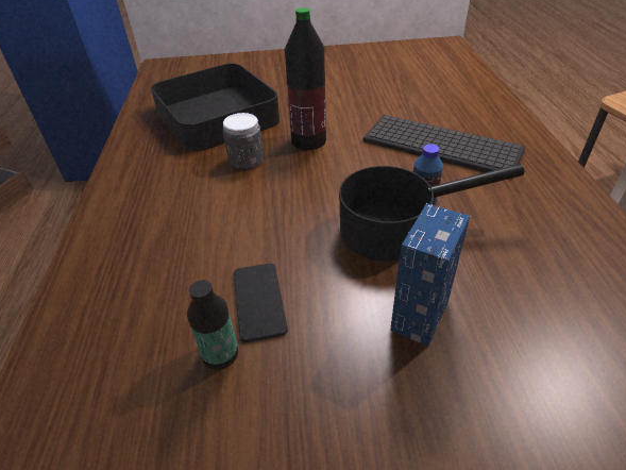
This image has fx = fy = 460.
Can you tell me whether the pot at pixel (394, 203) or the box at pixel (427, 271) is closer to the camera? -> The box
The phone at pixel (259, 303): less than 100 cm from camera? -> Yes
By what amount is the surface at (193, 82) deeper than the surface at (621, 438)? [cm] -> Roughly 73.1 cm
